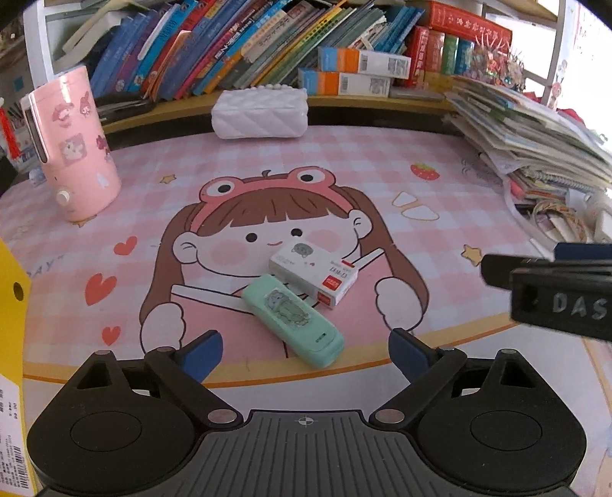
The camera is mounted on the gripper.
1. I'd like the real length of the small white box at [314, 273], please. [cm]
around 5.5 centimeters
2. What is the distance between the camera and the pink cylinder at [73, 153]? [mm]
around 196 millimeters
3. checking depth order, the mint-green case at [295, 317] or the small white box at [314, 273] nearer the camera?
the mint-green case
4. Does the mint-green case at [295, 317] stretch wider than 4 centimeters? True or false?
false
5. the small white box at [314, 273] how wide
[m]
around 0.033 meters
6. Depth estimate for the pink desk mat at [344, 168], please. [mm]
around 309 millimeters
